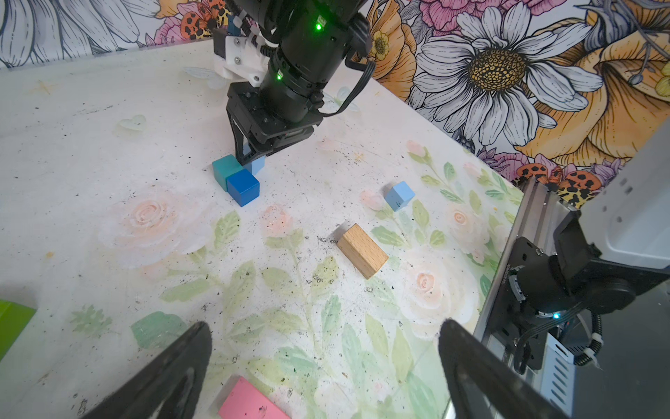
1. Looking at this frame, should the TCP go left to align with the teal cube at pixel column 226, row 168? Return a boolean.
True
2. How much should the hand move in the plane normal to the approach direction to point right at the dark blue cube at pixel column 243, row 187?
Left 10.4 cm, down 3.4 cm
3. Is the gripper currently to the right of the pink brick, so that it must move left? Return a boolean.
True
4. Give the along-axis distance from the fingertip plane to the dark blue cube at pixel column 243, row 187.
Approximately 22.0 cm
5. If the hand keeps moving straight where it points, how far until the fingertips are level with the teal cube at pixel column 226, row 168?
Approximately 23.8 cm
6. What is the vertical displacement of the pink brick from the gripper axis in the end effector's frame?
Down 15.1 cm
